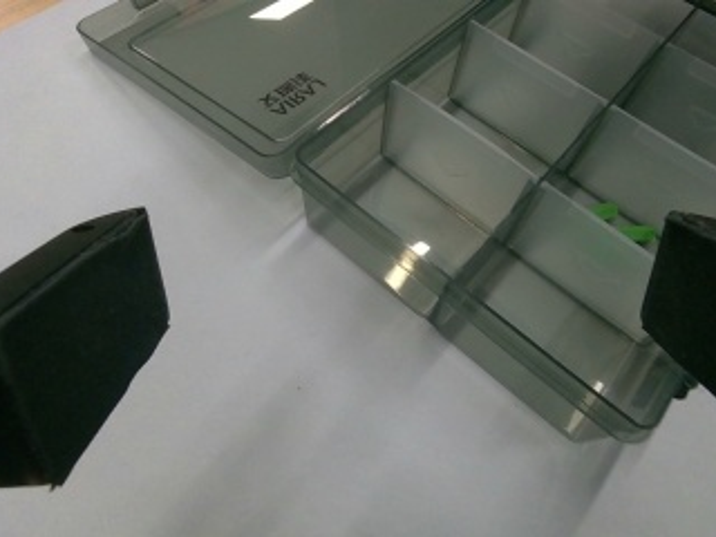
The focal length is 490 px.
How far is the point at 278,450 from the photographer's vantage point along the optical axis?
0.509 feet

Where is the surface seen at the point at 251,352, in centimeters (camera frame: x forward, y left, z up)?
(16.9, 3.6, -2.9)

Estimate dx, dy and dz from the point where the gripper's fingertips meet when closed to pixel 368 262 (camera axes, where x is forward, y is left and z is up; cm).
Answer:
(7.1, 0.5, -0.3)

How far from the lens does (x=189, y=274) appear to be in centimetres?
18.1

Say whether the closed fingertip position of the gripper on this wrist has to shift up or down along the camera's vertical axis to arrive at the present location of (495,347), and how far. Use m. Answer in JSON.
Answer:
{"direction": "down", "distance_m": 0.030}

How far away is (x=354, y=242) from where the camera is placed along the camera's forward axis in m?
0.176

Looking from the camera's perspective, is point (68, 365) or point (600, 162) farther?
point (600, 162)

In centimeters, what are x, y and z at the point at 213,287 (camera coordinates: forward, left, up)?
(17.9, 5.2, -0.7)

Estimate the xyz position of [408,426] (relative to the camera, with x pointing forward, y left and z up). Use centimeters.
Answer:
(16.0, -1.7, -5.2)

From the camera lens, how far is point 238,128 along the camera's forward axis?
19.1 cm

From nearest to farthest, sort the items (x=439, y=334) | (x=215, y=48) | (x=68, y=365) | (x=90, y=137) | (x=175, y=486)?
(x=68, y=365)
(x=175, y=486)
(x=439, y=334)
(x=90, y=137)
(x=215, y=48)

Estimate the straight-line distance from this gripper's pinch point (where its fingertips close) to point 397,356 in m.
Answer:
0.073

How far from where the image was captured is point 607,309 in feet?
0.565

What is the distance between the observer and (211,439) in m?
0.156

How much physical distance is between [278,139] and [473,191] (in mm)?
76

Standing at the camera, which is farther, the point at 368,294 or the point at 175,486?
the point at 368,294

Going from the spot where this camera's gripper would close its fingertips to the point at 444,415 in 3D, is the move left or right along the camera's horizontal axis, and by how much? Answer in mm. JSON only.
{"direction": "right", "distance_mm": 20}

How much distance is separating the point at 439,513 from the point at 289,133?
0.143m

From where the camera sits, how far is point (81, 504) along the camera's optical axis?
0.480 feet

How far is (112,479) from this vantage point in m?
0.149

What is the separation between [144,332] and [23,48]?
0.219m

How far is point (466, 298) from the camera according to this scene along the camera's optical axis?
13.7 centimetres

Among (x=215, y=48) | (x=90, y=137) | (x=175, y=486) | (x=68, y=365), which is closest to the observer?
(x=68, y=365)

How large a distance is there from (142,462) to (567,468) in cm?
13.5

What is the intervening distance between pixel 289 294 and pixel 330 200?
43mm

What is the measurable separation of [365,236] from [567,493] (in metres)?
0.105
